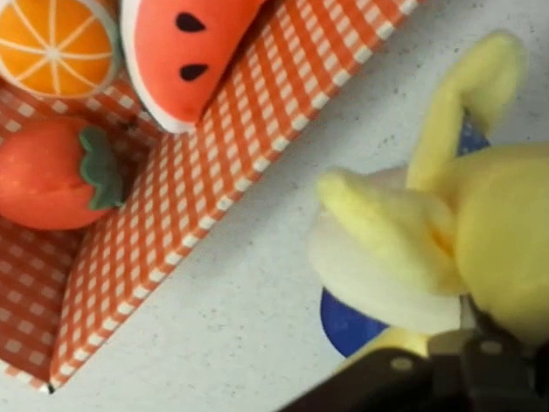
Q1. What distance separates the point at (525, 118) from the camera? [centimetres] Digits only.
A1. 32.6

Q2. Tell me how far into the scene the point at (262, 180) sits, measured from the camera. [centimetres] Digits only.
A2. 35.8

Q3. How far away from the viewer does the point at (288, 73) sit? [centimetres] Digits only.
A3. 25.8

Q4. What's farther from the viewpoint: the point at (79, 52) or the point at (59, 288)?
A4. point at (59, 288)

Q5. How distant is the point at (59, 288) from the point at (525, 118)? [centimetres] Digits only.
A5. 24.9

Q6. Where along the depth axis is the point at (535, 102), counting from the camera? [centimetres] Digits only.
A6. 32.2

